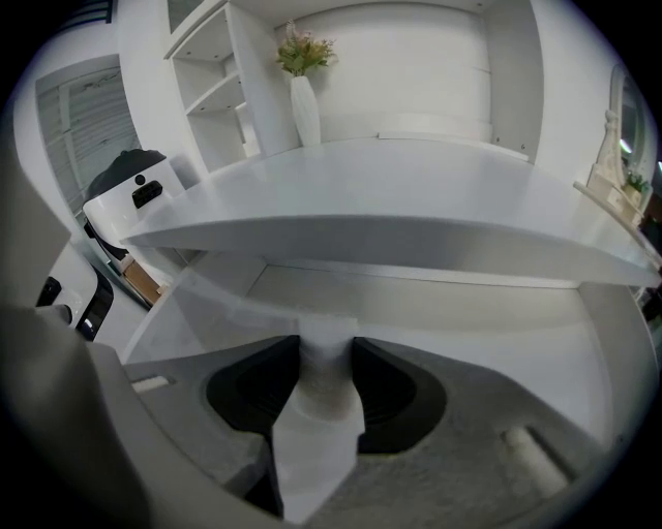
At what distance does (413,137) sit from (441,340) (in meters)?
0.40

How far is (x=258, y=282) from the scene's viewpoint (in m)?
0.21

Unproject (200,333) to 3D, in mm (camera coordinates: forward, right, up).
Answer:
(131, -137, -76)

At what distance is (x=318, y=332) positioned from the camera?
98 millimetres

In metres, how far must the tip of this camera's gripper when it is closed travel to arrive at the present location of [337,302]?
0.07

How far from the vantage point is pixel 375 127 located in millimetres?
410

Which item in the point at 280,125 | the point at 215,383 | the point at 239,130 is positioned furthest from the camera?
the point at 239,130

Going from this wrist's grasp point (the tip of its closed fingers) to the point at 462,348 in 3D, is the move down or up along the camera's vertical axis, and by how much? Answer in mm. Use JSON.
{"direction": "down", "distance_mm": 26}

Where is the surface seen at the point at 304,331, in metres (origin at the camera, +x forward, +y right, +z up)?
(0.099, -0.016, -0.046)

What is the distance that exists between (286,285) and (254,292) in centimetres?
4.5

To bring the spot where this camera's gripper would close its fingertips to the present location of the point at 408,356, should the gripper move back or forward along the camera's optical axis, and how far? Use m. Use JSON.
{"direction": "back", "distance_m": 0.043}

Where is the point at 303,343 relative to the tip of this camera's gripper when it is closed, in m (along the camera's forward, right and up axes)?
(-0.010, -0.009, -0.001)

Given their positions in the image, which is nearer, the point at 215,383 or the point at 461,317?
the point at 215,383

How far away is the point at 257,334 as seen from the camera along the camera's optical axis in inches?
6.11

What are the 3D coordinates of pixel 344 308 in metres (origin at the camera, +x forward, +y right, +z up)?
(0.165, 0.018, -0.050)

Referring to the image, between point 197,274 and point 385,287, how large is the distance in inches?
7.98

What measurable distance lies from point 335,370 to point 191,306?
0.15 m

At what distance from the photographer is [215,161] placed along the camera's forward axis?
1.447ft

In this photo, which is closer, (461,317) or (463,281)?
(461,317)

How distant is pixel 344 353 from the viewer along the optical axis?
9.5cm

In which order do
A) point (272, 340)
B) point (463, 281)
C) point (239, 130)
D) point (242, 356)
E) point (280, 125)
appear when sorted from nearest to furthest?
1. point (242, 356)
2. point (272, 340)
3. point (463, 281)
4. point (280, 125)
5. point (239, 130)

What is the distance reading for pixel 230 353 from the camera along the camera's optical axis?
0.203 ft

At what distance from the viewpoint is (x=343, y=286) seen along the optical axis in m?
0.19

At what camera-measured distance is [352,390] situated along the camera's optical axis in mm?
92

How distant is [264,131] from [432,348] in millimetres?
546

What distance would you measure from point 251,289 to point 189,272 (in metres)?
0.09

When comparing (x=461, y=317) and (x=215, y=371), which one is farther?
(x=461, y=317)
